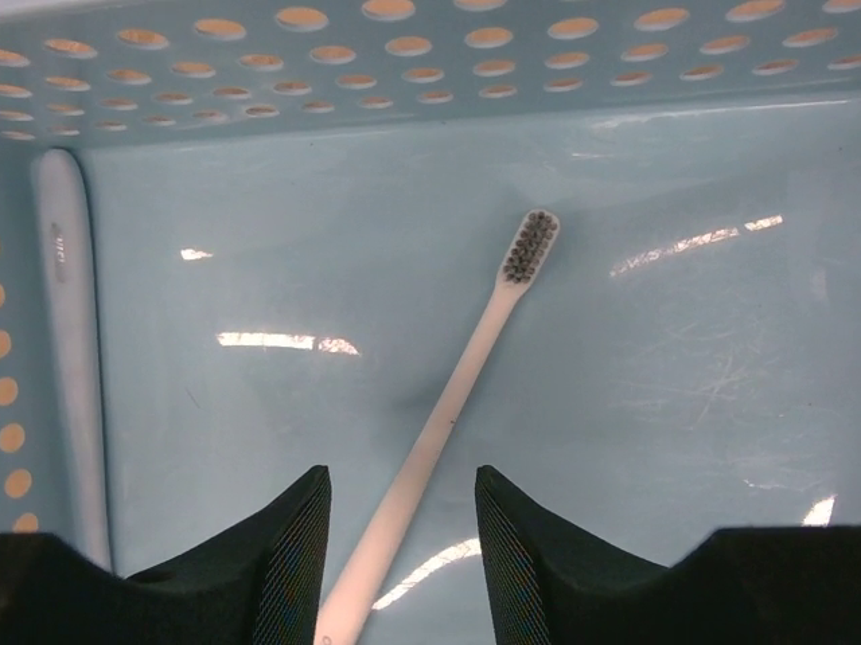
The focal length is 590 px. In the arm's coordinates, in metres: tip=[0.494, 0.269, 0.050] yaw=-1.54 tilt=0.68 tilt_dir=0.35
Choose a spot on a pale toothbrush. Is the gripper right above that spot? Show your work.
Pale toothbrush: pixel (464, 370)
Spot straight below the gripper: (427, 441)
Gap right in the picture: about 0.011 m
Gap up in the picture: about 0.023 m
Picture right, in the arm's axes = (cos(yaw), sin(yaw)) = (cos(-1.54), sin(-1.54)) = (0.031, -1.000)
Picture up, in the arm's axes = (-sin(yaw), cos(yaw)) = (1.000, 0.031)
Move = gap right * picture right + gap up * picture up = 0.011 * (0.031, -1.000) + 0.023 * (1.000, 0.031) = (0.023, -0.010) m
New position = tip + move = (0.494, 0.269) + (0.023, -0.010) = (0.517, 0.259) m
Distance to move = sqrt(0.023^2 + (-0.010)^2) = 0.025 m
Lined up (within 0.02 m)? 0.025 >= 0.02, so no
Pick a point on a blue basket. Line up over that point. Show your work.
Blue basket: pixel (370, 55)
Spot straight below the gripper: (427, 441)
Gap right in the picture: about 0.001 m
Gap up in the picture: about 0.092 m
Picture right, in the arm's axes = (cos(yaw), sin(yaw)) = (cos(-1.54), sin(-1.54)) = (0.031, -1.000)
Picture up, in the arm's axes = (-sin(yaw), cos(yaw)) = (1.000, 0.031)
Move = gap right * picture right + gap up * picture up = 0.001 * (0.031, -1.000) + 0.092 * (1.000, 0.031) = (0.092, 0.002) m
New position = tip + move = (0.494, 0.269) + (0.092, 0.002) = (0.586, 0.271) m
Distance to move = sqrt(0.092^2 + 0.002^2) = 0.092 m
Lined up already (within 0.02 m)? 0.092 >= 0.02, so no
